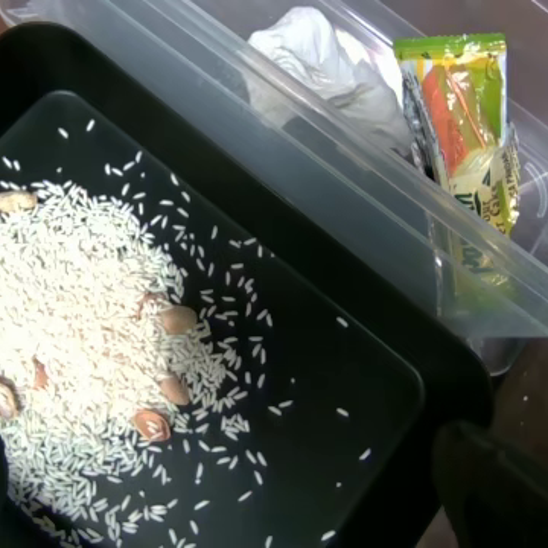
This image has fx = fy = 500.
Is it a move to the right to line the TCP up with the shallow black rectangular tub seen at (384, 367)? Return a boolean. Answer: true
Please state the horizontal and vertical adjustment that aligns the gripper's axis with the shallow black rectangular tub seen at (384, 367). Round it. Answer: 8 centimetres right and 8 centimetres down
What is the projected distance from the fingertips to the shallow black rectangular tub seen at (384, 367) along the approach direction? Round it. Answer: 13 centimetres
